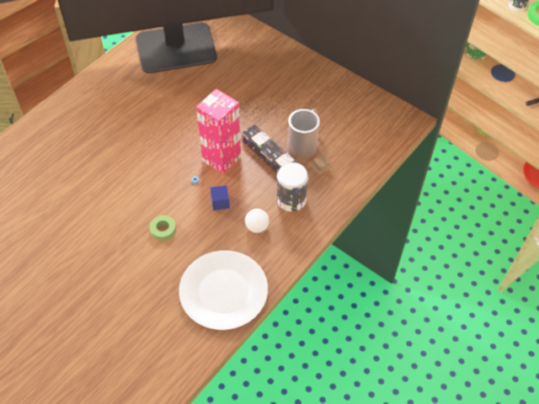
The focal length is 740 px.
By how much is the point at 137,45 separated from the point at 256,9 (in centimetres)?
36.1

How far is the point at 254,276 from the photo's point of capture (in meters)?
1.709

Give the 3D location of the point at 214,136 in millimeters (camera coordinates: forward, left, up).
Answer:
(1784, 134, 158)

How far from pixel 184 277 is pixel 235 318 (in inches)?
6.24

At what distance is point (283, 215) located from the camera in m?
1.820

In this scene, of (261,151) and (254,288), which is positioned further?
(261,151)

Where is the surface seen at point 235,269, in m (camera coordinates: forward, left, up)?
(1.725, 0.080, -0.159)

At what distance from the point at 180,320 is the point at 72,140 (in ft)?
2.008

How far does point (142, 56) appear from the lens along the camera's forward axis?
211.4 centimetres

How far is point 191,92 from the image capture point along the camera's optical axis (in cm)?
205.1

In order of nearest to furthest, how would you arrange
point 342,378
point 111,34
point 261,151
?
point 261,151, point 111,34, point 342,378

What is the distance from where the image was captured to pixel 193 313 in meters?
1.651

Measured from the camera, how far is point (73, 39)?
79.93 inches

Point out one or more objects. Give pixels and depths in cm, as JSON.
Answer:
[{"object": "can", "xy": [291, 187], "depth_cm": 173.7}, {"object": "block", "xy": [321, 164], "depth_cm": 187.1}]

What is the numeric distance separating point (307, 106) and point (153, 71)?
0.451 meters

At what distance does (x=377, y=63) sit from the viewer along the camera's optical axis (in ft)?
6.580

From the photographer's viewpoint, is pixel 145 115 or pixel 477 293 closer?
pixel 145 115

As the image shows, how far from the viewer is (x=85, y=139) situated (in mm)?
1953
